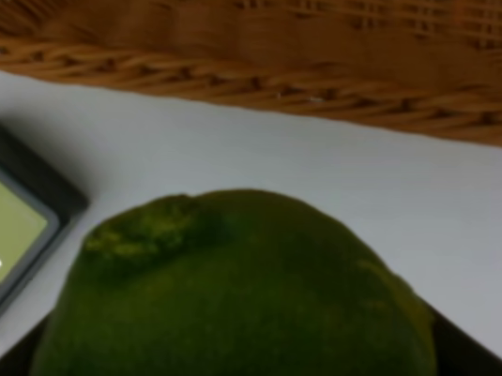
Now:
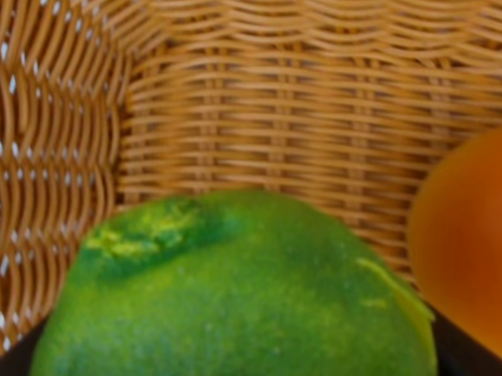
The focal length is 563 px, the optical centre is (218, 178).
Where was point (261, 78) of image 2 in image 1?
out of view
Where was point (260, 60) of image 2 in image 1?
out of view
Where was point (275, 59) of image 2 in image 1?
out of view
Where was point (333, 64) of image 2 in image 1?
out of view
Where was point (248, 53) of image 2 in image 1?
out of view
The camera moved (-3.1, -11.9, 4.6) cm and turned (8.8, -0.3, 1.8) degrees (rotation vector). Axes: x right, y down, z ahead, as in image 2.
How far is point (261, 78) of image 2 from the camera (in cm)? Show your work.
Same point in image 1: out of view, so can't triangulate
Estimated depth ≈ 19.6 cm
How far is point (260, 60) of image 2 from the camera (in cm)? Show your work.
Same point in image 1: out of view, so can't triangulate
Estimated depth ≈ 19.5 cm
